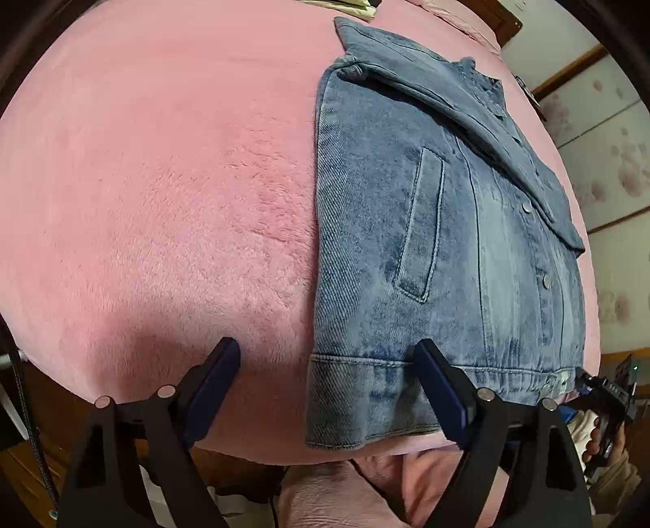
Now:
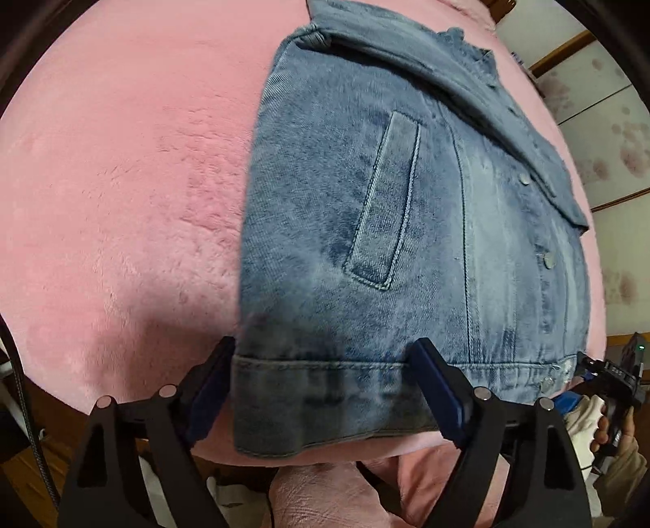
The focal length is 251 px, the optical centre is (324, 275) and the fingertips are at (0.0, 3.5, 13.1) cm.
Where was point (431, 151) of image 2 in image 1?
[452, 185]
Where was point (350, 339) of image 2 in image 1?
[400, 342]
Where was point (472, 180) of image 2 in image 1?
[484, 211]
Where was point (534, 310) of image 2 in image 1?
[534, 325]
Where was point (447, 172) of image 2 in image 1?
[465, 204]
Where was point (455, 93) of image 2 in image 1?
[470, 128]
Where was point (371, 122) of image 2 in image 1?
[407, 157]
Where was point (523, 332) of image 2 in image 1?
[526, 344]
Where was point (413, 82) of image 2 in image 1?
[435, 118]
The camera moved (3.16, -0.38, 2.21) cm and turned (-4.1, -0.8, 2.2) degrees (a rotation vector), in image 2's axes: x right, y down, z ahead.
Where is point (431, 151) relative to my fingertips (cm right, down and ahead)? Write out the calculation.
Same point in image 1: (452, 185)
Lens distortion: too large to triangulate
Estimated depth ≈ 15.6 cm
Right of the camera ≈ 7.8 cm
Down from the camera ≈ -9.2 cm
From the fingertips = (right, down, depth) - fingertips = (7.8, -9.2, 15.6) - (0.0, 3.5, 13.1) = (7.8, -12.7, 2.5) cm
Between the fingers? no
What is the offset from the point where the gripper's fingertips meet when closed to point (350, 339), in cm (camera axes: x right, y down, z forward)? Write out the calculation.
Same point in image 1: (400, 342)
Lens distortion: small
Without the rotation = (400, 342) rotated by (4.1, 0.8, -2.2) degrees = (405, 320)
Parallax in x = 405 - 350 = 55 px
Pixels from centre = 405 - 324 = 81 px
Depth = (focal length × move right - pixels from centre × move ahead) / parallax = (251 × 3.16 - 81 × 2.21) / 55 = (793.16 - 179.01) / 55 = 614.15 / 55 = 11.2 cm
Right of the camera = (x - centre x) × depth / focal length = (350 - 324) × 11.2 / 251 = 1.2 cm
Down from the camera = (y - centre y) × depth / focal length = (339 - 275) × 11.2 / 251 = 2.9 cm
From the fingertips = (right, down, depth) - fingertips = (1.2, 2.9, 11.2) - (0.0, 3.5, 13.1) = (1.2, -0.6, -1.9) cm
Between the fingers? maybe
